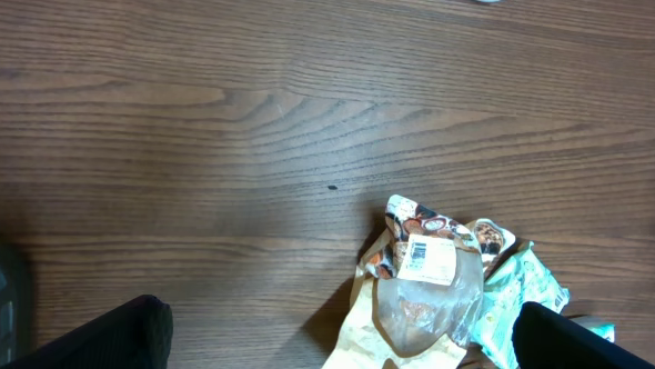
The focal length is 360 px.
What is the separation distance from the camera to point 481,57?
346mm

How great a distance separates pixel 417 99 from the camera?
335 mm

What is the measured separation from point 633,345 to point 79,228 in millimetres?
577

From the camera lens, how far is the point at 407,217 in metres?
0.278

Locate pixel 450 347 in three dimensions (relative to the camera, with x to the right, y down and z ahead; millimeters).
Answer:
(109, 144, 312)

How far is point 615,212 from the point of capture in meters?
0.384

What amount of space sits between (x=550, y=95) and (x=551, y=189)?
9.8 centimetres

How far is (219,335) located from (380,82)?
0.263 metres

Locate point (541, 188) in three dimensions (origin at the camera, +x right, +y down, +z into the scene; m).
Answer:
(0.222, 0.004, 0.365)

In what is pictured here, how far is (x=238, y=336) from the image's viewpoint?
31.2 cm

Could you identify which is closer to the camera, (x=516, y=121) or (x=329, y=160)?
(x=329, y=160)

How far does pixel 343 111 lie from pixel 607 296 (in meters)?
0.360

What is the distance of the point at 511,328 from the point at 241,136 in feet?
1.000

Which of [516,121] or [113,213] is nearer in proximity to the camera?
[113,213]

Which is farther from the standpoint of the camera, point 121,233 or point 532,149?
point 532,149

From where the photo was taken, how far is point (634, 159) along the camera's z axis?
15.22 inches

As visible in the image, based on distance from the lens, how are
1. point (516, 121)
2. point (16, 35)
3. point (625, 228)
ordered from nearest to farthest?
point (16, 35) → point (516, 121) → point (625, 228)

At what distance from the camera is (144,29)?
29.0 cm

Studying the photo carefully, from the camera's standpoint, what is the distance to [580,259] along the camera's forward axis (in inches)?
14.86

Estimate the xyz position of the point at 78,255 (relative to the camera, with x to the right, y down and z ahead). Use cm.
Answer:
(-19.5, 5.5, 28.7)

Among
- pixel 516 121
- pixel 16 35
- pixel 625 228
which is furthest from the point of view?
pixel 625 228

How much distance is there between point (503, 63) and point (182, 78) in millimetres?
299

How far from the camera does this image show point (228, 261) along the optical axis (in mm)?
308
